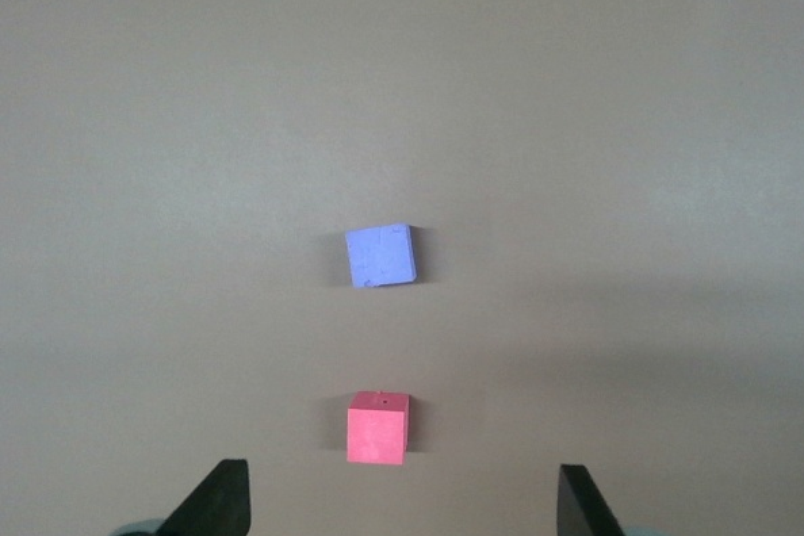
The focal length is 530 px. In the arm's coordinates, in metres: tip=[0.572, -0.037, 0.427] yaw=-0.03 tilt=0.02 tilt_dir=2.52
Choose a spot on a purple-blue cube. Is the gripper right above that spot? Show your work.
Purple-blue cube: at (381, 255)
Going straight down, the gripper lands at: (437, 322)
Offset right in the image ≈ -0.054 m
Offset up in the image ≈ 0.076 m
Image right, in the arm's axes = (cos(yaw), sin(yaw)) = (cos(-0.03), sin(-0.03)) = (1.000, -0.030)
Image up, in the arm's axes = (-sin(yaw), cos(yaw)) = (0.030, 1.000)
Move = offset right × image right + offset up × image up = -0.054 × (1.000, -0.030) + 0.076 × (0.030, 1.000) = (-0.052, 0.078) m
New position = tip + move = (0.572, -0.037) + (-0.052, 0.078) = (0.520, 0.041) m
Length of the move = √((-0.052)² + 0.078²) = 0.094 m
Lined up (within 0.02 m)? 0.094 ≥ 0.02, so no
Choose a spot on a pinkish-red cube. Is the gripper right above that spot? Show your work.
Pinkish-red cube: at (376, 429)
Going straight down, the gripper lands at: (437, 322)
Offset right in the image ≈ -0.064 m
Offset up in the image ≈ -0.106 m
Image right, in the arm's axes = (cos(yaw), sin(yaw)) = (cos(-0.03), sin(-0.03)) = (1.000, -0.030)
Image up, in the arm's axes = (-sin(yaw), cos(yaw)) = (0.030, 1.000)
Move = offset right × image right + offset up × image up = -0.064 × (1.000, -0.030) + (-0.106) × (0.030, 1.000) = (-0.067, -0.104) m
New position = tip + move = (0.572, -0.037) + (-0.067, -0.104) = (0.505, -0.141) m
Length of the move = √((-0.067)² + (-0.104)²) = 0.124 m
Lined up (within 0.02 m)? 0.124 ≥ 0.02, so no
